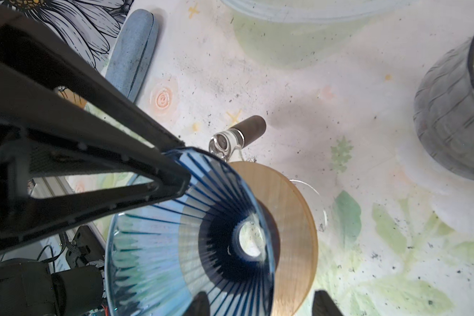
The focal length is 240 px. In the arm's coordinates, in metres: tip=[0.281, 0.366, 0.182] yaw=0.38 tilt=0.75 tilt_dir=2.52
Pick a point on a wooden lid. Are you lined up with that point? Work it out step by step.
Wooden lid: pixel (276, 192)
Spot straight below the gripper: (296, 273)
Offset right in the picture ≈ -0.011 m
Offset up in the picture ≈ 0.042 m
Picture right, in the arm's axes = (cos(yaw), sin(yaw)) = (cos(0.38), sin(0.38)) = (0.929, 0.371)
Picture up, in the arm's axes = (-sin(yaw), cos(yaw)) = (-0.371, 0.929)
Move = offset right * picture right + offset up * picture up = -0.011 * (0.929, 0.371) + 0.042 * (-0.371, 0.929) = (-0.026, 0.035) m
Target = tip + move = (0.281, 0.366) + (-0.026, 0.035) = (0.255, 0.401) m
Distance to move = sqrt((-0.026)^2 + 0.035^2) = 0.044 m
Lined up (within 0.02 m)? 0.044 >= 0.02, so no
